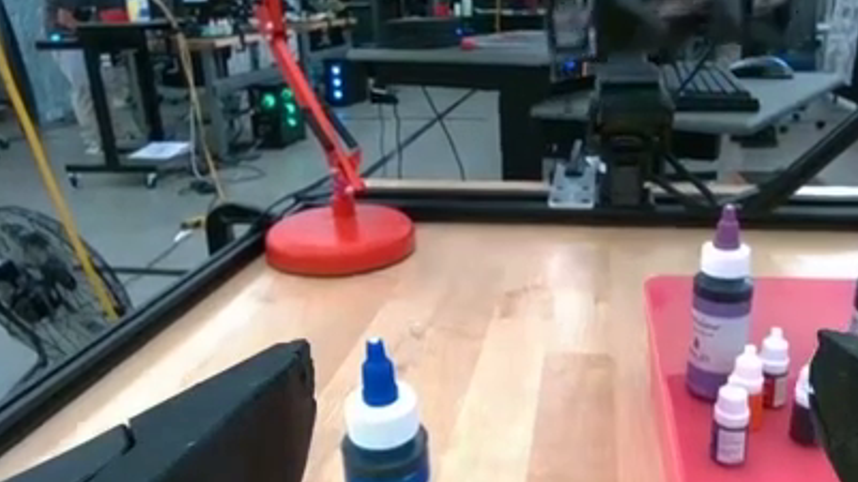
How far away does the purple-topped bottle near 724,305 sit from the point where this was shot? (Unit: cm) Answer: Approx. 40.4 cm
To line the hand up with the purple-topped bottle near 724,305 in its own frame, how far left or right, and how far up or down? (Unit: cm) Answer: 12.4 cm to the right, 12.3 cm down
